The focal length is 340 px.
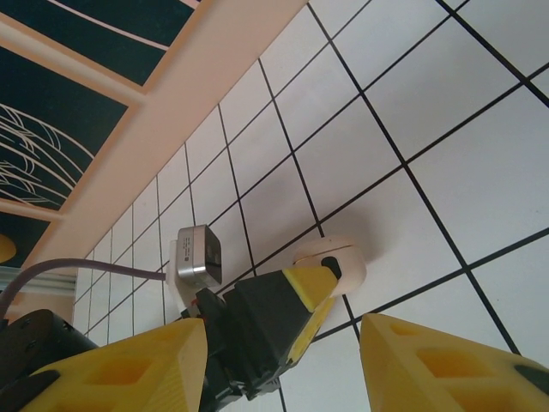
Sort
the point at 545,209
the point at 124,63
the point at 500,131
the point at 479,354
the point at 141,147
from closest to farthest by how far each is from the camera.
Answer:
1. the point at 479,354
2. the point at 545,209
3. the point at 500,131
4. the point at 124,63
5. the point at 141,147

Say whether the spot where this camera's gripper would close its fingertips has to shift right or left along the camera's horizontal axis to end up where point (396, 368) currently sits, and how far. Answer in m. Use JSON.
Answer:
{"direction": "right", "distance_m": 0.022}

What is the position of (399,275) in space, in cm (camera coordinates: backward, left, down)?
(-26.9, -10.0, 5.3)

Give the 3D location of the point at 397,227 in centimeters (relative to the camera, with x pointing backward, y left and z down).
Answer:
(-28.1, -10.3, 1.4)

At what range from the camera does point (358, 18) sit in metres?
0.378

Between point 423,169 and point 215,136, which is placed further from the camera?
point 215,136

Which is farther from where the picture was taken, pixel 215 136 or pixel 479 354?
pixel 215 136

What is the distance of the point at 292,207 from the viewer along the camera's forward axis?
1.229ft

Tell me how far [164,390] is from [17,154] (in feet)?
2.114

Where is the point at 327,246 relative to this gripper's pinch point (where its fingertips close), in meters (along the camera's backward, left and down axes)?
(-0.164, -0.038, -0.006)

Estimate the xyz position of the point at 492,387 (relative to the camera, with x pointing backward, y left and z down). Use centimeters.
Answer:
(-5.6, -3.7, 3.0)

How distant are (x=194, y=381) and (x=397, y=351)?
1.92 inches

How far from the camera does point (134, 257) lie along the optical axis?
2.067 ft

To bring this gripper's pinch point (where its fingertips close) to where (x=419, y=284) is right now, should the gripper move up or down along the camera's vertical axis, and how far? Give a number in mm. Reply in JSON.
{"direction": "down", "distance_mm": 23}

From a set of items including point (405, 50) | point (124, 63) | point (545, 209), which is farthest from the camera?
point (124, 63)

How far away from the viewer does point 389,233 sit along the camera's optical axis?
0.285m

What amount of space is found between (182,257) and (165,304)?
294mm

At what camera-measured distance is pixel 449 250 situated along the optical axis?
248mm

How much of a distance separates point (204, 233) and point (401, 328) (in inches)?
7.84

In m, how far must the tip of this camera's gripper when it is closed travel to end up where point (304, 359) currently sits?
0.242

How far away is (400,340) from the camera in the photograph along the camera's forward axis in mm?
73

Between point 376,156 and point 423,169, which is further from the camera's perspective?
point 376,156

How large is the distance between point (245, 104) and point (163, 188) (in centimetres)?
23.4

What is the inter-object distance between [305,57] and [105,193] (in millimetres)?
475

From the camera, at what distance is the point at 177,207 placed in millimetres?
561

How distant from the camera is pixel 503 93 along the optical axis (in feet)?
0.818

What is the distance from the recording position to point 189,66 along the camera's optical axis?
0.493 metres
